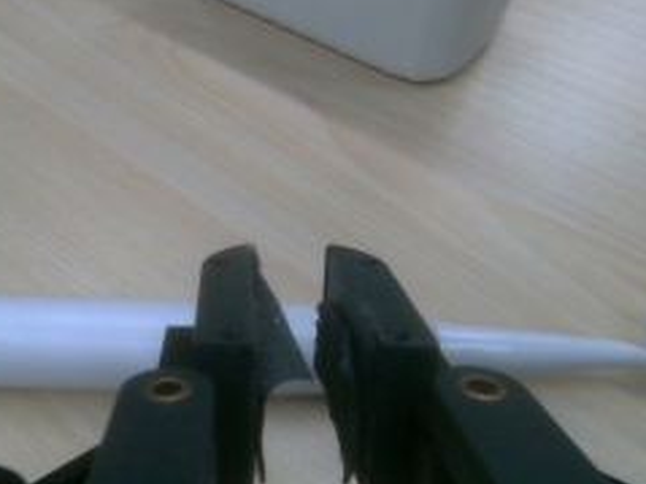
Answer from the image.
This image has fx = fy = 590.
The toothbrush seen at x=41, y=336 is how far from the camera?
roughly 0.147 m
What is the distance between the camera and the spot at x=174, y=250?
roughly 0.190 m
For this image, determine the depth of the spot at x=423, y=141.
roughly 0.230 m
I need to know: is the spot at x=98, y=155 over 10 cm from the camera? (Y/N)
Y
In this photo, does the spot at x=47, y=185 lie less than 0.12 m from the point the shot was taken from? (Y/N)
N
